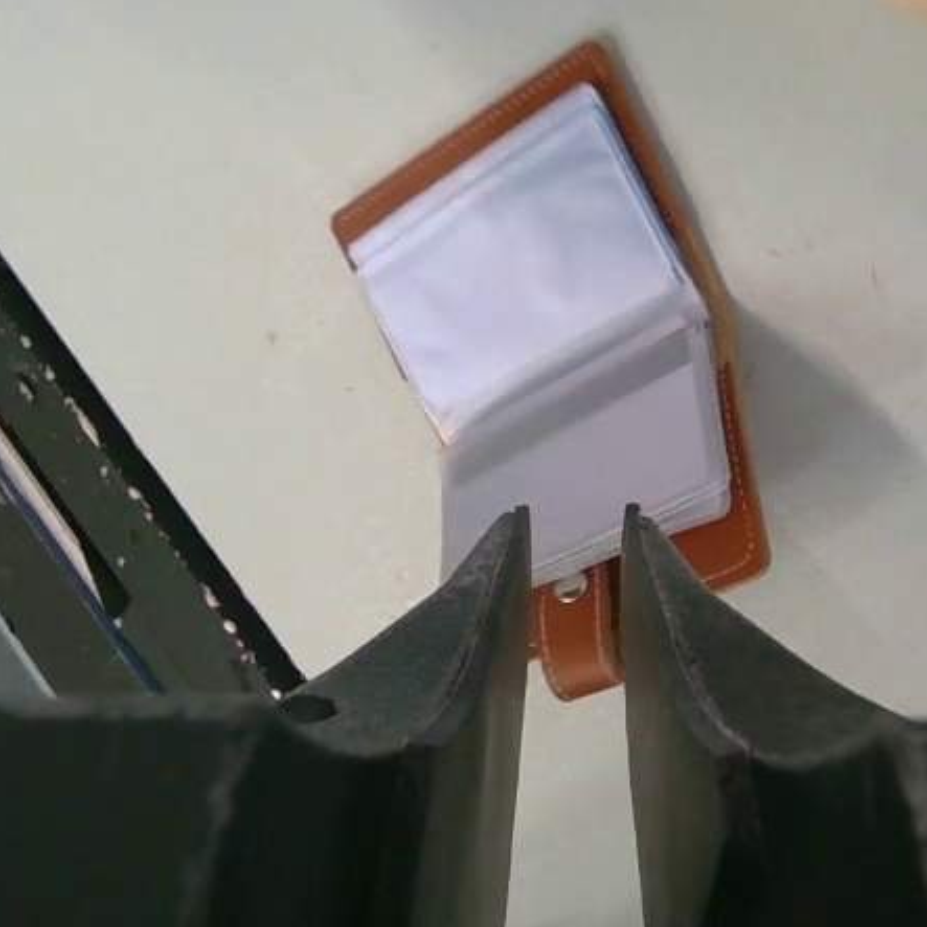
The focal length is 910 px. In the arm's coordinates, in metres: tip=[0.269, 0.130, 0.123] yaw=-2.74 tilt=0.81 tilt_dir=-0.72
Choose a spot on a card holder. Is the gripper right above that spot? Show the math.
Card holder: at (727, 549)
Where the gripper would land: (692, 455)
Offset right in the image: about 0.011 m
Offset up in the image: about -0.019 m
Image right, in the arm's axes = (cos(yaw), sin(yaw)) = (cos(-2.74), sin(-2.74)) = (-0.920, -0.391)
Image up, in the arm's axes = (-sin(yaw), cos(yaw)) = (0.391, -0.920)
Move = offset right * image right + offset up * image up = 0.011 * (-0.920, -0.391) + (-0.019) * (0.391, -0.920) = (-0.018, 0.013) m
New position = tip + move = (0.269, 0.130) + (-0.018, 0.013) = (0.251, 0.143) m
Distance to move = sqrt((-0.018)^2 + 0.013^2) = 0.022 m
Lined up (within 0.02 m)? 0.022 >= 0.02, so no
